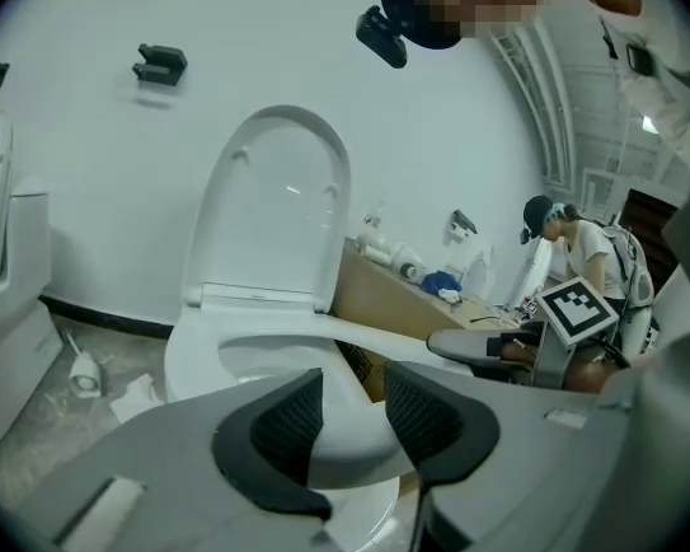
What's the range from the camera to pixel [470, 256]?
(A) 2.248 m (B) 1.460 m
(B)
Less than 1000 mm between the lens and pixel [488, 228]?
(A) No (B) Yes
(A)
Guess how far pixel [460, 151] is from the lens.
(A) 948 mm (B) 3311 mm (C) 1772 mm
(A)
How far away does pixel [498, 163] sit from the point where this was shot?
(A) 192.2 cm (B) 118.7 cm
(B)
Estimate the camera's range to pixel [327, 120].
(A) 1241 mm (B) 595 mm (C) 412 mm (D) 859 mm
(B)
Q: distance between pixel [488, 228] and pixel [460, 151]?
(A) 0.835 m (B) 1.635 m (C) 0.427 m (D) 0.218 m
(A)
